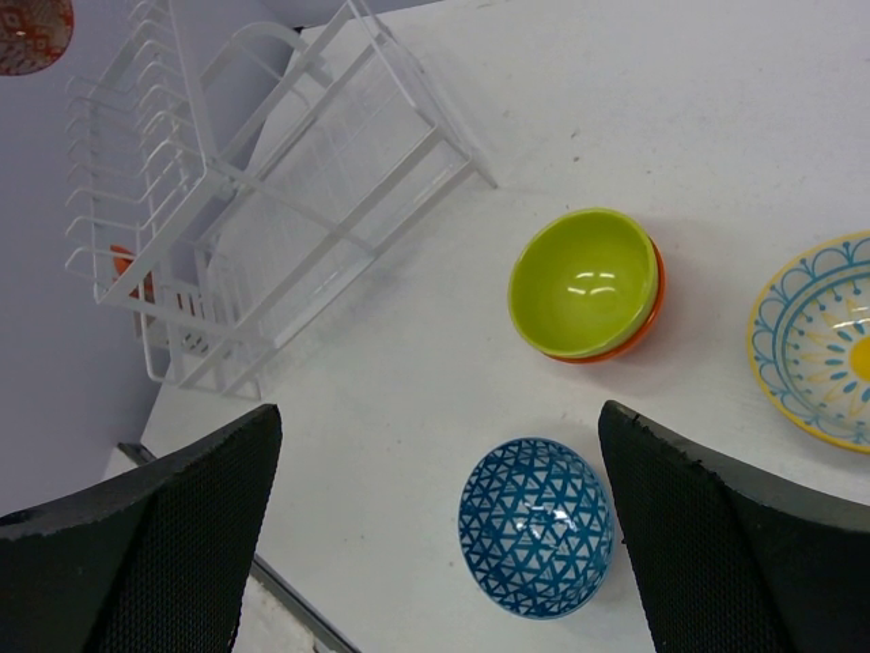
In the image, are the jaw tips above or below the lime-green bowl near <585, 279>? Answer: The jaw tips appear below the lime-green bowl near <585, 279> in the image.
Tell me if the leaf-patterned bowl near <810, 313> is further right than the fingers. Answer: Yes.
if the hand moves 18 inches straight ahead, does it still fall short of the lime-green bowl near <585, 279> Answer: No.
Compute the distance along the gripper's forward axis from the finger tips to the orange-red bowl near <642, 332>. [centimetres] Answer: I'd say 14.6 centimetres.
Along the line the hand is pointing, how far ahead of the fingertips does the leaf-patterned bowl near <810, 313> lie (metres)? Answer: 0.131 metres.
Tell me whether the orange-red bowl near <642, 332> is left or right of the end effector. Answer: My answer: right.
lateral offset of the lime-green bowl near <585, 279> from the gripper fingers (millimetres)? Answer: From here, 108 millimetres right.
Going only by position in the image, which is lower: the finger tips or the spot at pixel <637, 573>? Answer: In the image, the spot at pixel <637, 573> appears lower than the finger tips.
